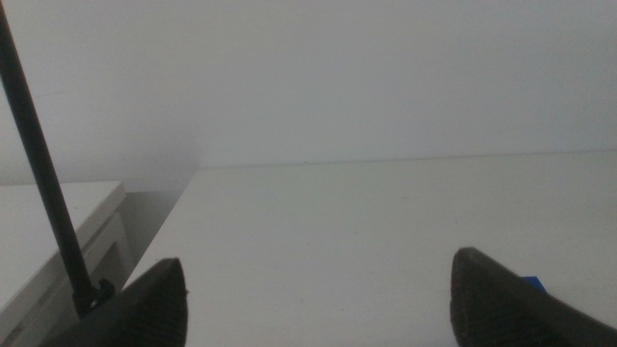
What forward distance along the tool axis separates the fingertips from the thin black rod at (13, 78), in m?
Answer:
0.291 m
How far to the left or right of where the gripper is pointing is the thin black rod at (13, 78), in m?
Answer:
0.261 m left
